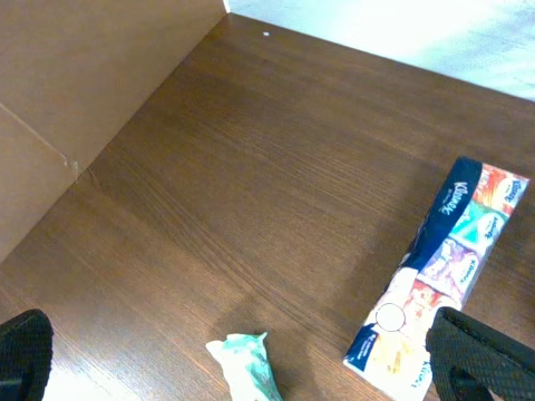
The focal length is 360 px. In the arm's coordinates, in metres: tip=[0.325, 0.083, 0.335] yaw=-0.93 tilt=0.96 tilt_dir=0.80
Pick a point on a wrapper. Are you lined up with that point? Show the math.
Wrapper: pixel (435, 277)
Going straight down, the gripper lands at: (319, 376)
Error right in the image ≈ 0.123 m
Error up in the image ≈ 0.085 m
Image right, in the arm's axes = (cos(yaw), sin(yaw)) = (cos(-0.93), sin(-0.93)) = (0.598, -0.802)
Image up, in the arm's axes = (-sin(yaw), cos(yaw)) = (0.802, 0.598)
Move = error right × image right + error up × image up = 0.123 × (0.598, -0.802) + 0.085 × (0.802, 0.598) = (0.142, -0.048) m
Target = tip + move = (0.325, 0.083) + (0.142, -0.048) = (0.467, 0.035) m
Length of the move = √(0.142² + (-0.048)²) = 0.150 m
Lined up (within 0.02 m)? 0.150 ≥ 0.02, so no
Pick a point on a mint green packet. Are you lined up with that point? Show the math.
Mint green packet: pixel (239, 352)
Going straight down, the gripper lands at: (319, 376)
Error right in the image ≈ -0.079 m
Error up in the image ≈ 0.020 m
Image right, in the arm's axes = (cos(yaw), sin(yaw)) = (cos(-0.93), sin(-0.93)) = (0.598, -0.802)
Image up, in the arm's axes = (-sin(yaw), cos(yaw)) = (0.802, 0.598)
Move = error right × image right + error up × image up = -0.079 × (0.598, -0.802) + 0.020 × (0.802, 0.598) = (-0.031, 0.075) m
Target = tip + move = (0.325, 0.083) + (-0.031, 0.075) = (0.294, 0.158) m
Length of the move = √((-0.031)² + 0.075²) = 0.081 m
Lined up (within 0.02 m)? 0.081 ≥ 0.02, so no
